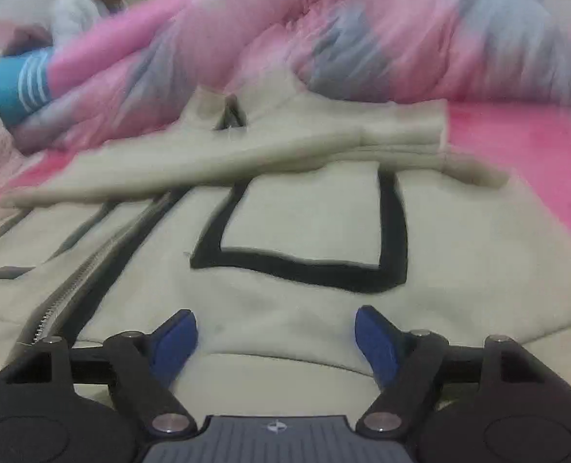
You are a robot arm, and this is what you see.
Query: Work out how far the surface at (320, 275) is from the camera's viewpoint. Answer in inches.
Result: Its depth is about 6.8 in.
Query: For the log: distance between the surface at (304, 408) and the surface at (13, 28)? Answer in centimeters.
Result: Best guess: 193.2 cm.
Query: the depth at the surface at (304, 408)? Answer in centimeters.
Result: The camera is 11.1 cm from the surface at (304, 408).
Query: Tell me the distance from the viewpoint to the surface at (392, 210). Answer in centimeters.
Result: 21.2 cm from the camera.
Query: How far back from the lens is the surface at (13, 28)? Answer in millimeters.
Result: It's roughly 1137 mm from the lens.
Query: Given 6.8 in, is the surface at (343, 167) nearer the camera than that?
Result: no
